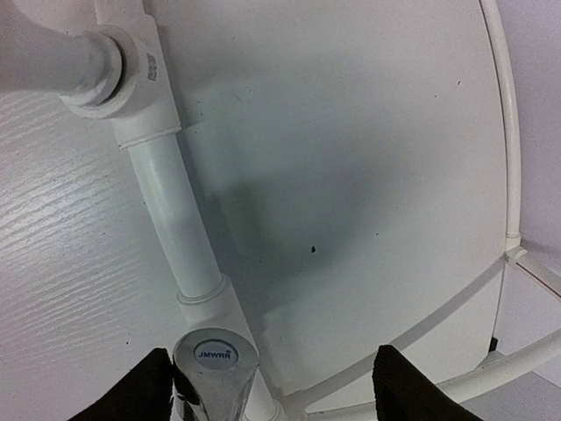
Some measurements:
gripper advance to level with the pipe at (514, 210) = 230 mm
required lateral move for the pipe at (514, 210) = right
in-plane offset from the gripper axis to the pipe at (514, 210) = right: 331 mm, then down: 57 mm
